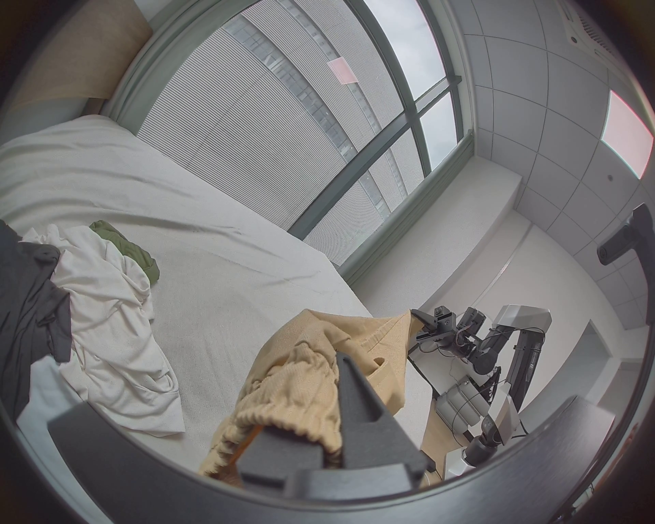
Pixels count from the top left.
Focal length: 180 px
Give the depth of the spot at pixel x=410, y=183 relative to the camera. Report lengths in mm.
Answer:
1878 mm
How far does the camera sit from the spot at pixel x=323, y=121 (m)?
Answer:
1.094 m
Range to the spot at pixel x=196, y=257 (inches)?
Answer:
15.2 in
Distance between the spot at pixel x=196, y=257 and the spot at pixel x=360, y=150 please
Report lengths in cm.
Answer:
154.5 cm
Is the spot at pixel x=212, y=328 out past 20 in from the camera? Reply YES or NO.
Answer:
NO
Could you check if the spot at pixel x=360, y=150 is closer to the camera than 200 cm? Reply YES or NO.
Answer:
YES
